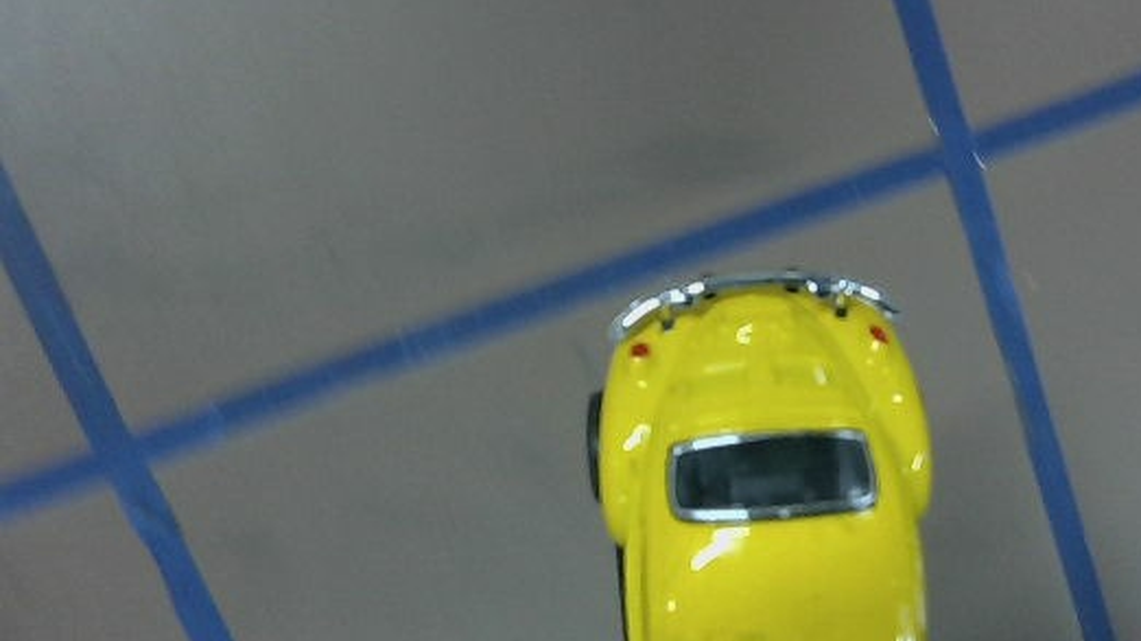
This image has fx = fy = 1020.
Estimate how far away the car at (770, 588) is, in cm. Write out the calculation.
Physical span ~ 4.3 cm
Endpoints: (623, 590), (923, 586)
Span in pixels = sqrt((923 - 623)**2 + (590 - 586)**2) = 300 px
Depth = focal length * physical span / span in pixels = 1020 * 4.3 / 300 = 14.6 cm
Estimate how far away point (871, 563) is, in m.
0.14
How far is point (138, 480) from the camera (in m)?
0.27
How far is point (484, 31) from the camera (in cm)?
26.5
